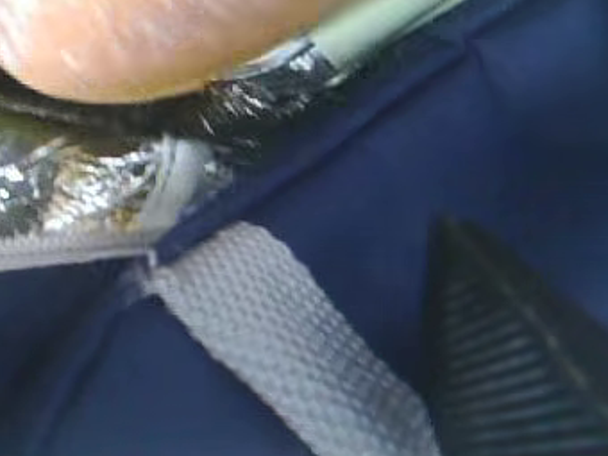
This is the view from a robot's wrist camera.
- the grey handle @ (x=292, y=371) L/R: right
